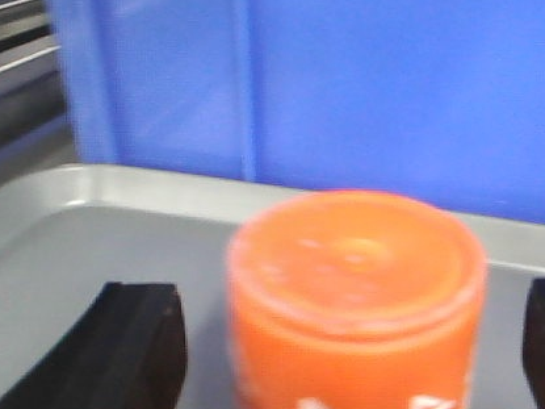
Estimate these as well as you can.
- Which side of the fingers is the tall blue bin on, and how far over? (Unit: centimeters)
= right 3.1
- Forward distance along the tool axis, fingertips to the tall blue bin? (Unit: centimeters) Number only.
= 14.0
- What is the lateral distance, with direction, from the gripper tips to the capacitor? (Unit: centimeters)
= right 0.1
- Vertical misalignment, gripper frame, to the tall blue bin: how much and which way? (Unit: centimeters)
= up 2.6
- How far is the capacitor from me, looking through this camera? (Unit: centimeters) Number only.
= 10.2
